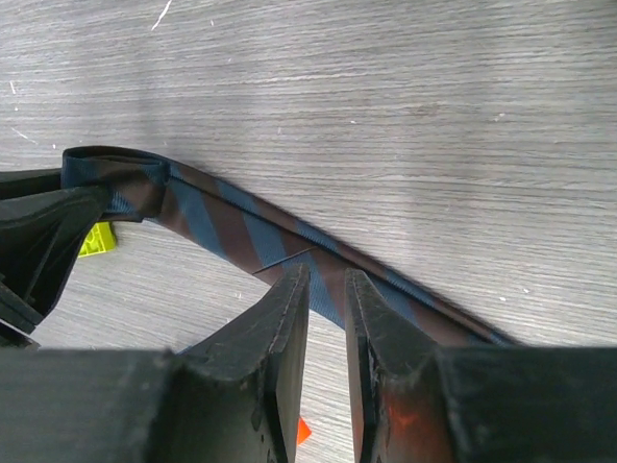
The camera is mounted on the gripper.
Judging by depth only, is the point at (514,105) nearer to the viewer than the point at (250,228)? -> yes
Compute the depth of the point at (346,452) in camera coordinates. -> 285 mm
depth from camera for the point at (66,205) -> 236 mm
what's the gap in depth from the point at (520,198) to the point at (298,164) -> 58 mm
